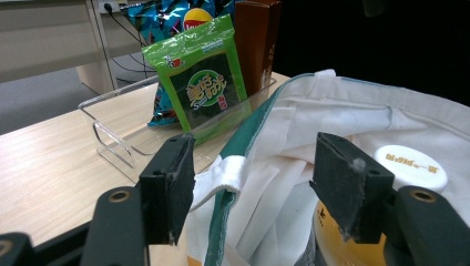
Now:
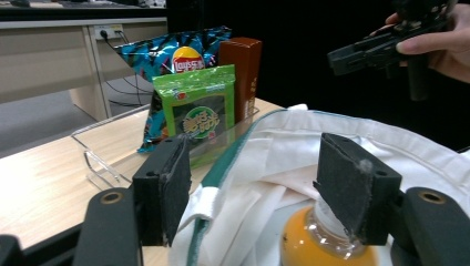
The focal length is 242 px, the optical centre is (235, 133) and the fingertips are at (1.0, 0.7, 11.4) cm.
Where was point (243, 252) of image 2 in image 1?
[263, 228]
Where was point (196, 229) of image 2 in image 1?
[220, 204]
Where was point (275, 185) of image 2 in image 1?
[295, 160]
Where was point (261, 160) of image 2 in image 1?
[282, 131]
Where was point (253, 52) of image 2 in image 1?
[272, 13]
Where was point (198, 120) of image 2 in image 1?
[203, 86]
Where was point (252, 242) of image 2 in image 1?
[272, 218]
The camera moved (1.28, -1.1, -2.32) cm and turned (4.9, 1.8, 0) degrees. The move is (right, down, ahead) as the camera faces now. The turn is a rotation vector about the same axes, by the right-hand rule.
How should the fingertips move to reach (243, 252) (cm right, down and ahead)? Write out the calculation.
In image 1: (263, 228)
Lens distortion: small
Without the rotation = (263, 228) rotated by (-4.9, -1.8, 0) degrees = (256, 252)
Disparity in x = 256 - 243 = 13 px
Pixels from centre = 256 - 235 = 21 px
Depth = (focal length * move right - pixels from centre * move ahead) / disparity = (242 * 1.28 - 21 * (-2.32)) / 13 = (309.76 - (-48.72)) / 13 = 358.48 / 13 = 27.6 cm
Right of the camera = (x - centre x) * depth / focal length = (243 - 235) * 27.6 / 242 = 0.9 cm
Down from the camera = (y - centre y) * depth / focal length = (252 - 133) * 27.6 / 242 = 13.6 cm
From the fingertips = (right, down, depth) - fingertips = (0.9, 13.6, 27.6) - (1.0, 0.7, 11.4) = (-0.1, 12.9, 16.2) cm
Between the fingers? no
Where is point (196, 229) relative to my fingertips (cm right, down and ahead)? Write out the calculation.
In image 1: (220, 204)
Lens distortion: small
Without the rotation = (220, 204) rotated by (-4.9, -1.8, 0) degrees = (212, 227)
Disparity in x = 212 - 196 = 16 px
Pixels from centre = 212 - 235 = -23 px
Depth = (focal length * move right - pixels from centre * move ahead) / disparity = (242 * 1.28 - (-23) * (-2.32)) / 16 = (309.76 - 53.36) / 16 = 256.4 / 16 = 16.0 cm
Right of the camera = (x - centre x) * depth / focal length = (196 - 235) * 16.0 / 242 = -2.6 cm
Down from the camera = (y - centre y) * depth / focal length = (229 - 133) * 16.0 / 242 = 6.3 cm
From the fingertips = (right, down, depth) - fingertips = (-2.6, 6.3, 16.0) - (1.0, 0.7, 11.4) = (-3.6, 5.6, 4.6) cm
Between the fingers? no
